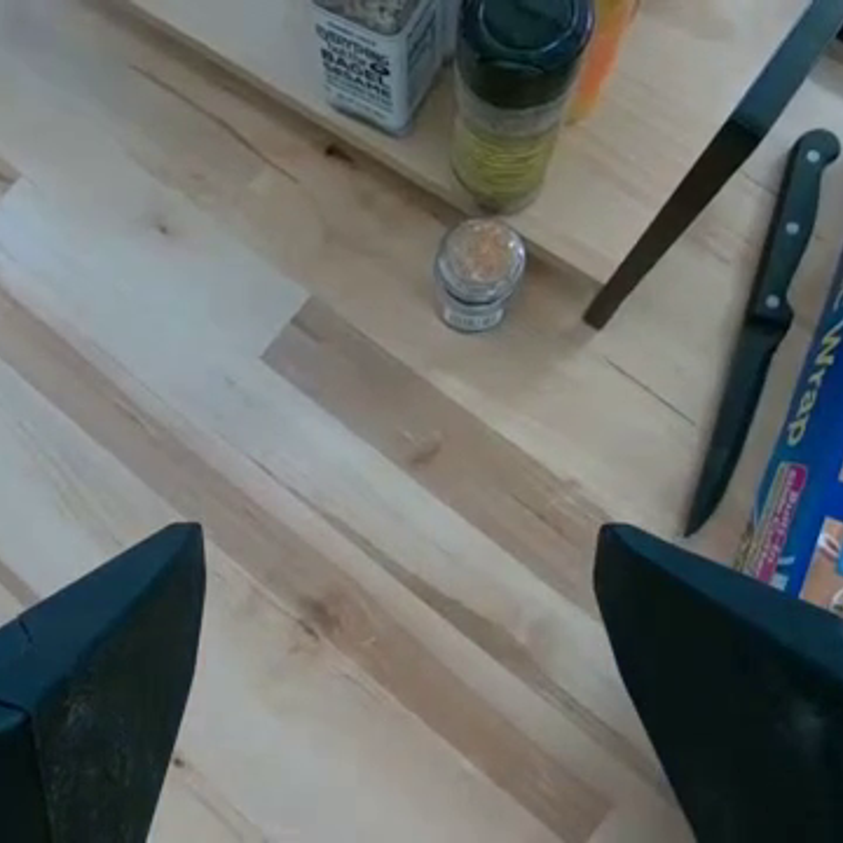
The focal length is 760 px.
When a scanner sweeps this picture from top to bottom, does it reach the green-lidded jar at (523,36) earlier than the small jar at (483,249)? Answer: Yes.
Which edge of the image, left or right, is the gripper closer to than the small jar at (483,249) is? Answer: Left.
